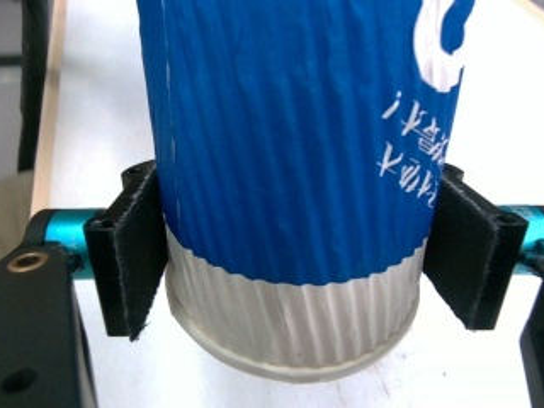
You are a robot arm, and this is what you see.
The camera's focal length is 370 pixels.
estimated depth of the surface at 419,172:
7 cm
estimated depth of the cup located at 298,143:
6 cm
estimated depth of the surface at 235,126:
6 cm
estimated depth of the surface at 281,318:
8 cm
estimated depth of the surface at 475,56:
37 cm
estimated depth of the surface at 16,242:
31 cm
